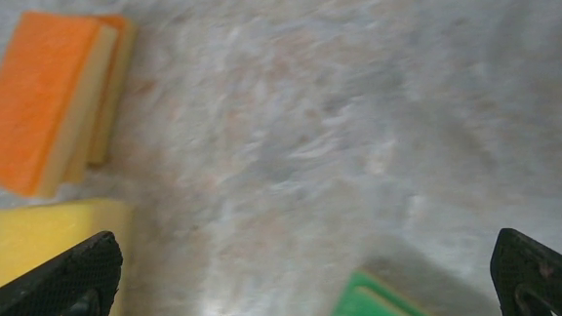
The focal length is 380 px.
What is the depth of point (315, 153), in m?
0.24
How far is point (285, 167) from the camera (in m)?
0.25
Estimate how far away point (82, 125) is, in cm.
25.2
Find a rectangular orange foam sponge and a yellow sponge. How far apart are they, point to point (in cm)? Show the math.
Rectangular orange foam sponge: at (53, 69), depth ~ 23.9 cm
Yellow sponge: at (24, 237), depth ~ 21.0 cm
Offset in the image plane ~ 9.6 cm
Depth offset = 23.9 - 21.0 = 2.9 cm
Distance = sqrt(offset in the image plane**2 + depth offset**2) = sqrt(9.6**2 + 2.9**2) = 10.0 cm
